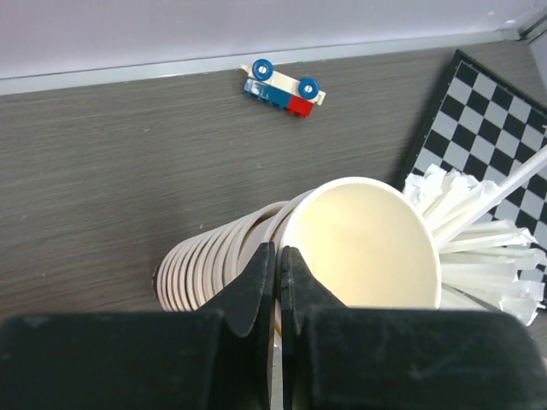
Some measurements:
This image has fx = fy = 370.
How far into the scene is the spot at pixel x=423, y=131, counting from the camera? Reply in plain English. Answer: The spot at pixel x=423, y=131 has a depth from the camera of 544 millimeters.
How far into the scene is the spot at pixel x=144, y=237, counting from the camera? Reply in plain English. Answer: The spot at pixel x=144, y=237 has a depth from the camera of 455 millimeters.
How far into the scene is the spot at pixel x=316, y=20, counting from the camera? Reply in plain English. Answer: The spot at pixel x=316, y=20 has a depth from the camera of 514 millimeters.
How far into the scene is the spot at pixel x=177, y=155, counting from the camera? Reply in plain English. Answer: The spot at pixel x=177, y=155 has a depth from the camera of 485 millimeters.
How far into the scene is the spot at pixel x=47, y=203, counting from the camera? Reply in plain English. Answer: The spot at pixel x=47, y=203 has a depth from the camera of 442 millimeters.
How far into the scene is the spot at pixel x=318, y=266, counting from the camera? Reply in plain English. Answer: The spot at pixel x=318, y=266 has a depth from the camera of 203 millimeters.
